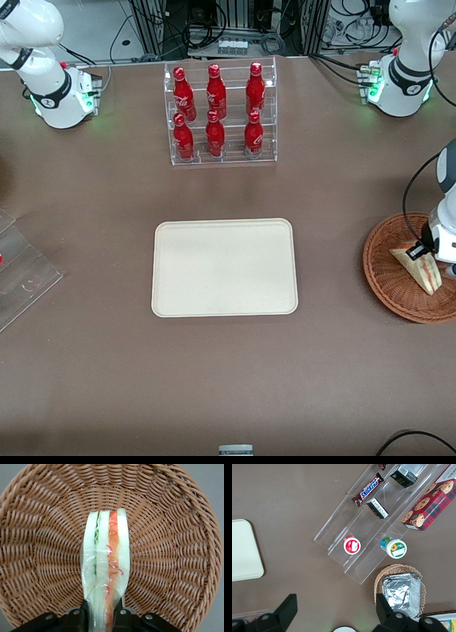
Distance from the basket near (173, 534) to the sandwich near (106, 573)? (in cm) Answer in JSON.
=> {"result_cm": 12.7}
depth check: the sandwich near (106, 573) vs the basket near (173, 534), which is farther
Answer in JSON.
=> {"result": "basket"}
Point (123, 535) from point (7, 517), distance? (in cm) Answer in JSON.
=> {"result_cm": 14.9}
